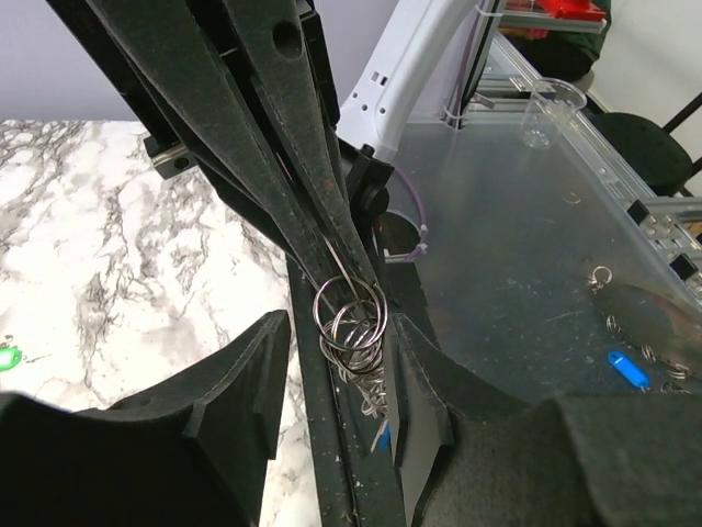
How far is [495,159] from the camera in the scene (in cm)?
71.7

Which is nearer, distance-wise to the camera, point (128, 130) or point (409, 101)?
point (409, 101)

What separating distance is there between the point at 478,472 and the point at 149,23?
4.65 inches

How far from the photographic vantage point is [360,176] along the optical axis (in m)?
0.41

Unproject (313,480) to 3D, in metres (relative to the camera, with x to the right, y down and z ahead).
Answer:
(-0.036, 0.183, 0.371)

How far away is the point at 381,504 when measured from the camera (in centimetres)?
36.8

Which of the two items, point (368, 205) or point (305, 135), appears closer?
point (305, 135)

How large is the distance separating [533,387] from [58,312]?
1.643 ft

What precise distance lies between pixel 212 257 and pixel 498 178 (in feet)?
1.49

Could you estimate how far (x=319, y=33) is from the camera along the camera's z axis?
0.15 m

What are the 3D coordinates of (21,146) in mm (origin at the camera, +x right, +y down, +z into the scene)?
(-454, -166, 579)

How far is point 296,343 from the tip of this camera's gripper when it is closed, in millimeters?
316

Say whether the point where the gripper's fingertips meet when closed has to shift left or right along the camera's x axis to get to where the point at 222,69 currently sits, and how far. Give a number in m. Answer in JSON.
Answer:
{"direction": "left", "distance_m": 0.029}

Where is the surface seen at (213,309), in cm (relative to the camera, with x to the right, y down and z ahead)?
(-15.3, 4.3, 46.3)

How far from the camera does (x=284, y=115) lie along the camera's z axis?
0.12 metres

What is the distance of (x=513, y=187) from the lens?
675mm

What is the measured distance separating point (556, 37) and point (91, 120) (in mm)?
1215

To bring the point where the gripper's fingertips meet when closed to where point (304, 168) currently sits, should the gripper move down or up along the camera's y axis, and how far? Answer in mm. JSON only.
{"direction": "up", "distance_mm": 48}

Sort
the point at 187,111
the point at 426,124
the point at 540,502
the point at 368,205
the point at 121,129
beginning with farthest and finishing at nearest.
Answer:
the point at 426,124 → the point at 121,129 → the point at 368,205 → the point at 187,111 → the point at 540,502

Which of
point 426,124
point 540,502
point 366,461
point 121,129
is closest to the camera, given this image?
point 540,502

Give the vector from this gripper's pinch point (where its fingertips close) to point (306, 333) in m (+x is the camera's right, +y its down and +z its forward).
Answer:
(-0.045, 0.050, 0.313)

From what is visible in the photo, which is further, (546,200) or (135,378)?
(546,200)

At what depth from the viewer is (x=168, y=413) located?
63 mm

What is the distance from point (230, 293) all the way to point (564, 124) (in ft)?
2.22

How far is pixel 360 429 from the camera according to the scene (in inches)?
16.00

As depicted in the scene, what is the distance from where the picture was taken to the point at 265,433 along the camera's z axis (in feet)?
0.36

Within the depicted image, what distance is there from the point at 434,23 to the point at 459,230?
281 mm
